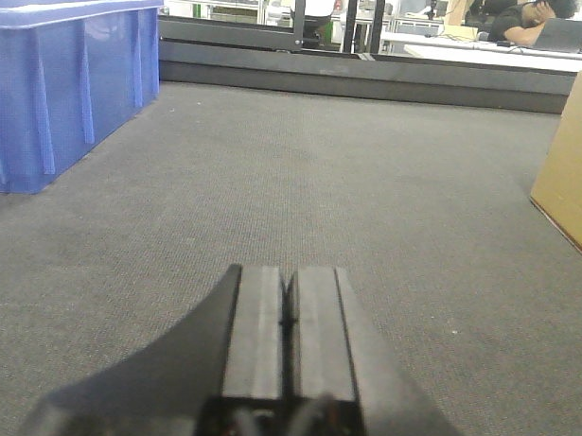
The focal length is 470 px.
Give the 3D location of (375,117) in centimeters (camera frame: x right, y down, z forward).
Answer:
(15.0, -17.9, 82.9)

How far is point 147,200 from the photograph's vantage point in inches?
17.81

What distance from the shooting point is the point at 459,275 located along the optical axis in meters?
0.389

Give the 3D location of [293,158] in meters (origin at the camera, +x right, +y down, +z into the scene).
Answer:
(0.004, -0.078, 0.605)

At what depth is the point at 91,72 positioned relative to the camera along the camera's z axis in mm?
523

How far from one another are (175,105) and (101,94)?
0.232 meters

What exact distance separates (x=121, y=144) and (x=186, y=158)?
9.6cm

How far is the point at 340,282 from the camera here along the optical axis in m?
0.104

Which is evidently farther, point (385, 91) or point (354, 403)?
point (385, 91)

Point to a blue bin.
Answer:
[61, 87]

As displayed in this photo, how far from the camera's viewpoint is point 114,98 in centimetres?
61.3

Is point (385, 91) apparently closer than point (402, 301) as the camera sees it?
No

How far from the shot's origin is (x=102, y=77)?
561 millimetres

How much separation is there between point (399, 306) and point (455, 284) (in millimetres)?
64

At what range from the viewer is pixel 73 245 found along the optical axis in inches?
14.55

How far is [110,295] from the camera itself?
0.318 metres

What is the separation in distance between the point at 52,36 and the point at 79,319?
275mm
